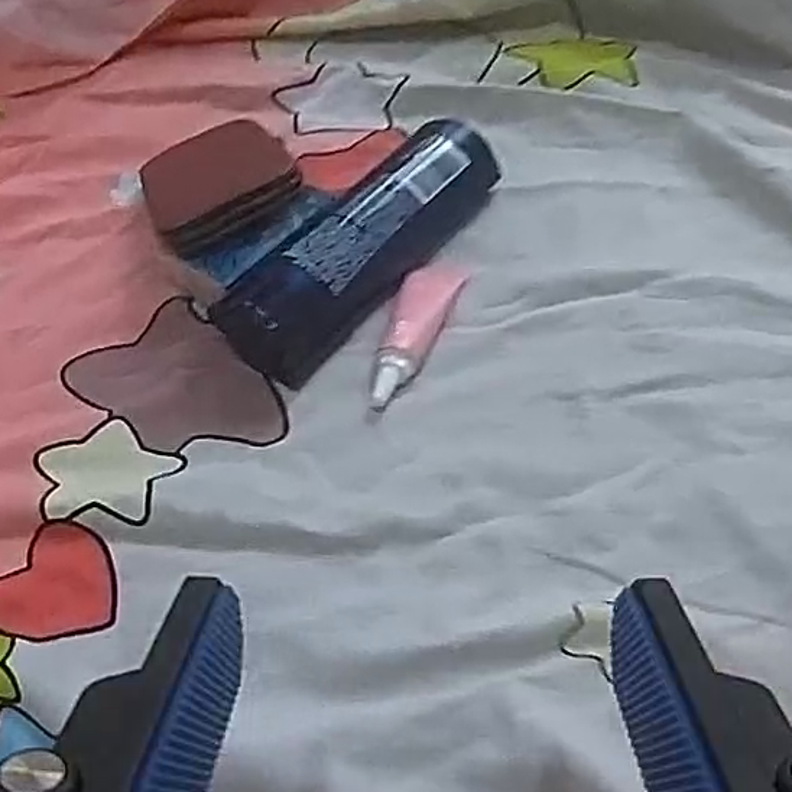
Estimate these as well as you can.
If the photo were cut vertically halfway between the dark blue bottle near (x=297, y=308) and the pink tube, would the pink tube be on the left or right piece? Answer in JSON.
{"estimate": "right"}
Counting items across the picture from one side, which side, right or left, should you count from for the pink tube to be counted before the dark blue bottle near (x=297, y=308)? Answer in JSON.
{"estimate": "right"}
